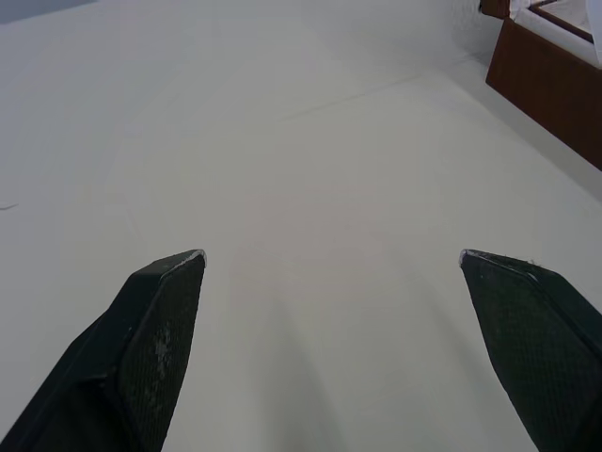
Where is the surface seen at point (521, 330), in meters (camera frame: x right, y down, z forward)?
(0.044, 0.022, 0.074)

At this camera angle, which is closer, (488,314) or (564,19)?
(488,314)

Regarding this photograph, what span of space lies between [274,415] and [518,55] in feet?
0.95

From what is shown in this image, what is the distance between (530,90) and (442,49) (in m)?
0.11

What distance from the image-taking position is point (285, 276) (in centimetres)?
20.5

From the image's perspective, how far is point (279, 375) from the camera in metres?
0.17

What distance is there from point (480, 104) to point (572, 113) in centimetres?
6.6

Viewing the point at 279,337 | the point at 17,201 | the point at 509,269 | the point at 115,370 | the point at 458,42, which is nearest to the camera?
the point at 115,370

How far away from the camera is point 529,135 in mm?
266

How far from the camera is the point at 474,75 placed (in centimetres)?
31.8

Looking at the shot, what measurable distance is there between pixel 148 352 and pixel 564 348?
0.07 meters

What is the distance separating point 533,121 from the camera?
274 mm

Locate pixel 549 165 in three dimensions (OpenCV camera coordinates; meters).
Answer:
(0.166, -0.039, 0.246)

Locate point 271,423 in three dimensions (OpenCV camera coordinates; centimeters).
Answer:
(-1.2, 8.4, 15.7)

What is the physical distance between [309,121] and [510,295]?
0.810 ft

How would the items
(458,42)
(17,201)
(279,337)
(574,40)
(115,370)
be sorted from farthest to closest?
(458,42), (17,201), (574,40), (279,337), (115,370)

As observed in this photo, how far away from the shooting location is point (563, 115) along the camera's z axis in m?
0.25

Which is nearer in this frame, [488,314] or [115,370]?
[115,370]

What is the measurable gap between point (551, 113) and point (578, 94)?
0.073 ft

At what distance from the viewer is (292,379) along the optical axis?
0.17 m

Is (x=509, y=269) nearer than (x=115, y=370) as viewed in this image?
No

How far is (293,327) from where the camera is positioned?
186 mm

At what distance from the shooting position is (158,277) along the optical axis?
0.239 feet
